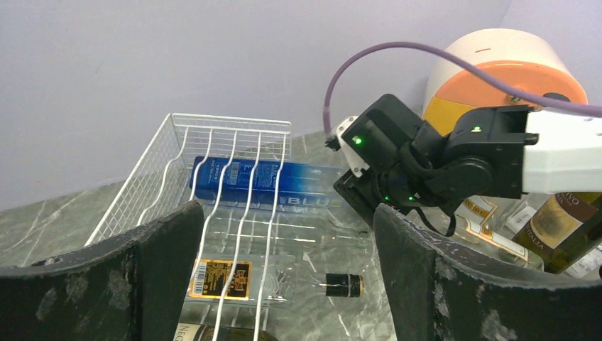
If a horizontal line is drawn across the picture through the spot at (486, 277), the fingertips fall above it.
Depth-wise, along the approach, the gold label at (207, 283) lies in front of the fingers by 0.05m.
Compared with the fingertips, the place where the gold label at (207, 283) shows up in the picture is lower.
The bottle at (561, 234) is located 0.43m from the end effector's fingertips.
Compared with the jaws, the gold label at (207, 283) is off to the left.
